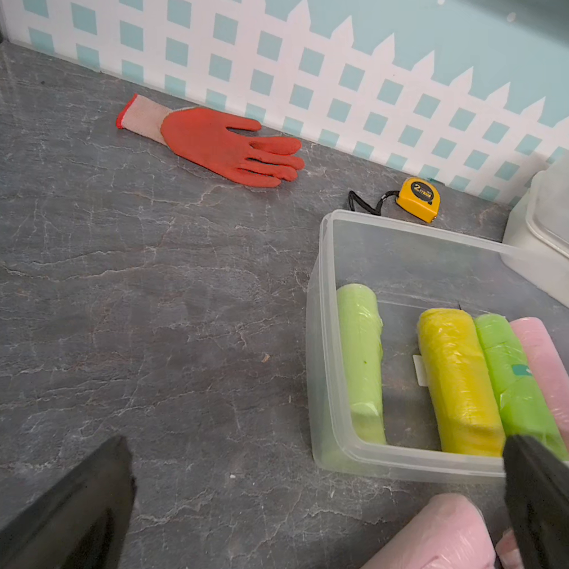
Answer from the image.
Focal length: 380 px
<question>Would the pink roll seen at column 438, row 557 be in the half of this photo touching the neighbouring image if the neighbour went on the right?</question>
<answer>yes</answer>
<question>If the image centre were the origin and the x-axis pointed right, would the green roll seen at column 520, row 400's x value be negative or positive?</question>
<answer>positive</answer>
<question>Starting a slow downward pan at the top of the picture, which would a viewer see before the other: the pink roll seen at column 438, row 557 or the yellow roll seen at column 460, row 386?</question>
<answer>the yellow roll</answer>
